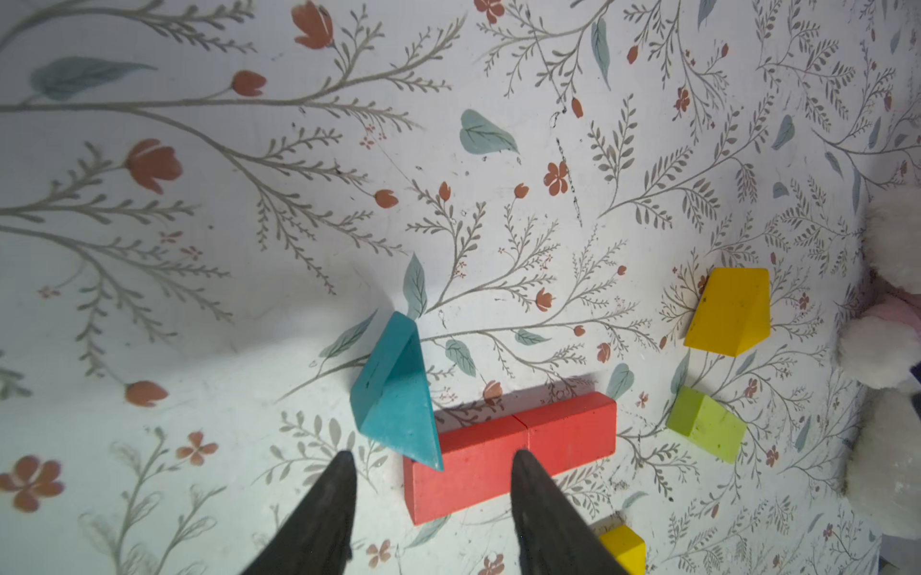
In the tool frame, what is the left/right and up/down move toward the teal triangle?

Left 0.017 metres and up 0.002 metres.

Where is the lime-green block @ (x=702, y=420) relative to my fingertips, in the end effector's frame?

Right 0.170 metres, down 0.078 metres and forward 0.086 metres.

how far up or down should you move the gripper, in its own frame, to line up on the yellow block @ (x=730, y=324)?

Down 0.020 metres.

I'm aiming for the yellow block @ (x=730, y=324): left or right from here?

Right.

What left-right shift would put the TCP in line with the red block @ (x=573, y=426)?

Right 0.070 metres.

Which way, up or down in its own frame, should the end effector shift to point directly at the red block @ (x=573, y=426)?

Down.

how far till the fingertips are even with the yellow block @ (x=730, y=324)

About 0.102 metres.

